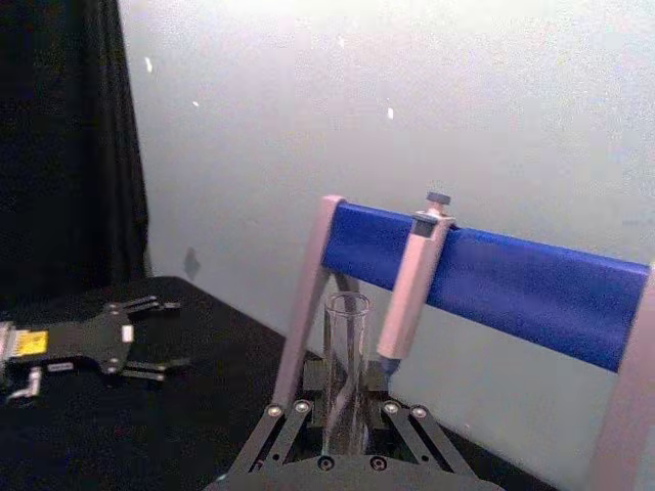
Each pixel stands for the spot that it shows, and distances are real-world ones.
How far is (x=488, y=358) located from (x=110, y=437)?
0.427 metres

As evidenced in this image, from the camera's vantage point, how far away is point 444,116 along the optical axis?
0.428 metres

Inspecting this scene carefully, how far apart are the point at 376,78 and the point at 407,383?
15.14 inches

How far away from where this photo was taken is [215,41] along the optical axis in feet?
2.235

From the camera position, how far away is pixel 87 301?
0.775 metres

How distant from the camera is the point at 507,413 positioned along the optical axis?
0.439 meters

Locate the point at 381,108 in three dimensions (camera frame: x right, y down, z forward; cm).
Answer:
(6.7, -16.4, 48.1)

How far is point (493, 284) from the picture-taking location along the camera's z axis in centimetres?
30.1

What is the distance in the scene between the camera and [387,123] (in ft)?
1.572

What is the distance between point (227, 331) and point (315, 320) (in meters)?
0.167

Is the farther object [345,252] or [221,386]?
[221,386]

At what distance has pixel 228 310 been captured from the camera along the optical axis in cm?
77.4

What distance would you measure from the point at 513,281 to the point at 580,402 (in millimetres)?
193

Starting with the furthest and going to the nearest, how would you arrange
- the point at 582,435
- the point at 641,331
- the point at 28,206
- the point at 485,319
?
the point at 28,206 → the point at 582,435 → the point at 485,319 → the point at 641,331

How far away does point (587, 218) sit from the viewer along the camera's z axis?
1.162 ft

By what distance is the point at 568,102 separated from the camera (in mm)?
348

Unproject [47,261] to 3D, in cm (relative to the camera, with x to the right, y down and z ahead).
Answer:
(-63.5, 3.6, 91.4)

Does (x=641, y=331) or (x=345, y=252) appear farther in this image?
(x=345, y=252)

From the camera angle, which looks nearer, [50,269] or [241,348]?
[241,348]

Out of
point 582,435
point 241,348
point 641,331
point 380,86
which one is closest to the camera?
point 641,331

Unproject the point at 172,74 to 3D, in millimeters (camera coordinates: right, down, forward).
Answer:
(-302, -340, 792)

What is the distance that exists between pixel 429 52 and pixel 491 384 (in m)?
0.368

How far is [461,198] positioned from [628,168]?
0.148m
